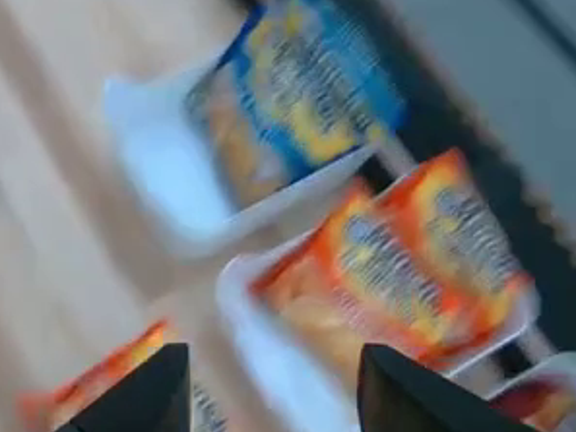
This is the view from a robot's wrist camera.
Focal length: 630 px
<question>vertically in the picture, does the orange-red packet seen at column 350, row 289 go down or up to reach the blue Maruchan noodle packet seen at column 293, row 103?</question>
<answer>Up</answer>
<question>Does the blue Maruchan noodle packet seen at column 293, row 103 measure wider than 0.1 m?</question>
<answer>Yes</answer>
